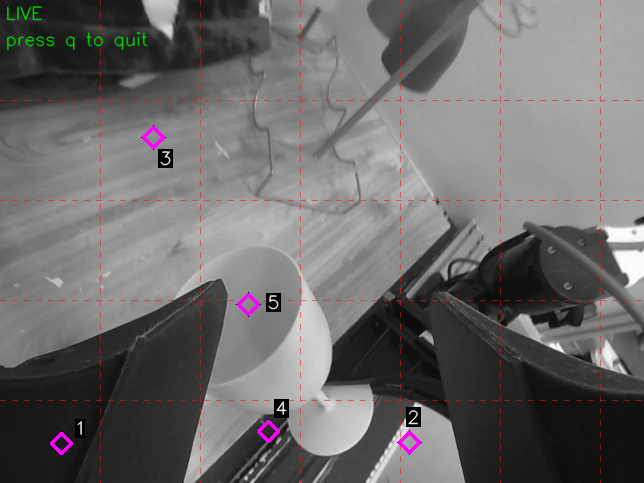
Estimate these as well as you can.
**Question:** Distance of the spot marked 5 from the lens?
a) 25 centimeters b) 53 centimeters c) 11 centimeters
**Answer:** a)

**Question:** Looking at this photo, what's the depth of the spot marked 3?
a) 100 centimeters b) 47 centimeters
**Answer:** b)

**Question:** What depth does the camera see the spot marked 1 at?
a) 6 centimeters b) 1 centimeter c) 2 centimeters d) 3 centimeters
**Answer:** a)

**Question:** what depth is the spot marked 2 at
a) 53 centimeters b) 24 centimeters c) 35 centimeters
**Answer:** a)

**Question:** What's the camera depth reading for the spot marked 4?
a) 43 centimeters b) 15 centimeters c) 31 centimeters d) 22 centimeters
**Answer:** a)

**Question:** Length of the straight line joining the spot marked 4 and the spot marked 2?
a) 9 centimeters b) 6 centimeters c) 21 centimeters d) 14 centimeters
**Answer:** c)

